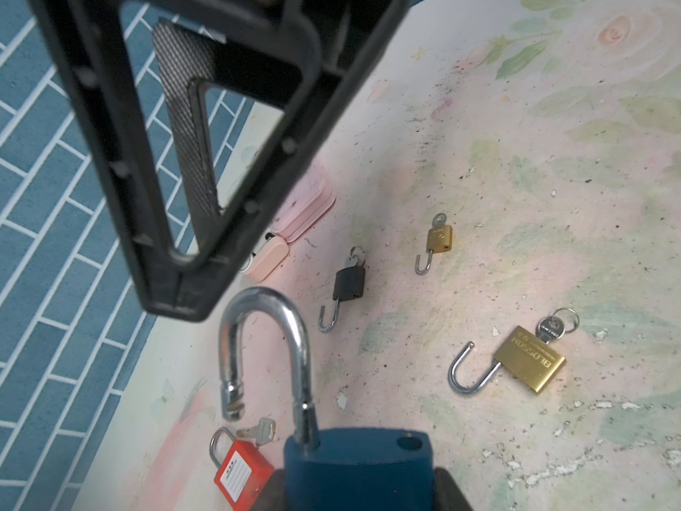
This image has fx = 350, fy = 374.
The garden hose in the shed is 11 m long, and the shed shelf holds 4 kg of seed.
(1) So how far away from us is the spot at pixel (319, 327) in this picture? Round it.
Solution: 35 centimeters.
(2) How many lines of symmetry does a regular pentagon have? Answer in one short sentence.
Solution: A regular pentagon has five lines of symmetry.
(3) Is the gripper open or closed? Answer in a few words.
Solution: Closed around an object
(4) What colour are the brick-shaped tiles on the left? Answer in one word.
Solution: Blue
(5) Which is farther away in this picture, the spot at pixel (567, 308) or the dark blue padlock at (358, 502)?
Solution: The spot at pixel (567, 308).
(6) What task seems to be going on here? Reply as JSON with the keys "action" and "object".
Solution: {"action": "picking up or handling", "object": "open padlock"}
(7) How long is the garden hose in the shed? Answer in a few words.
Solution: 11 m
